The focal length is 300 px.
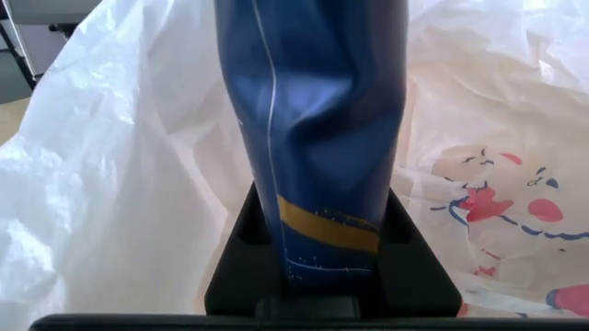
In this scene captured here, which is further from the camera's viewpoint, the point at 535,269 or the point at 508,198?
the point at 508,198

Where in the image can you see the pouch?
[313, 110]

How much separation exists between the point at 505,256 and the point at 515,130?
8.5 cm

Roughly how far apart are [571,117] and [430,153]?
0.082 metres

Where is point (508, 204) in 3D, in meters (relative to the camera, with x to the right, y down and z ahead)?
(0.139, 0.023, 0.190)

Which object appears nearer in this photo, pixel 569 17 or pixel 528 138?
pixel 569 17

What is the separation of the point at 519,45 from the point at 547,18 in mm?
15

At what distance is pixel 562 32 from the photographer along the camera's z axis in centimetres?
15.4

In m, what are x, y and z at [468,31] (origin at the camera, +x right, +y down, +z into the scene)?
(0.097, -0.075, 0.163)

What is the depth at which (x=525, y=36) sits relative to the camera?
158mm

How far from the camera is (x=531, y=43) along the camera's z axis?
15.9cm

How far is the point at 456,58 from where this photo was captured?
0.184m

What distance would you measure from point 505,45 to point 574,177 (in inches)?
3.76

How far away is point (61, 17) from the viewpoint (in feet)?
1.824

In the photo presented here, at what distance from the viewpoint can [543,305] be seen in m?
0.142

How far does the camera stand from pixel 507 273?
158 millimetres

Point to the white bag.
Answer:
[110,185]

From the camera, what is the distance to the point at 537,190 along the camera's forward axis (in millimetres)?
189

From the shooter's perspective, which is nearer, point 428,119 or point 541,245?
point 541,245
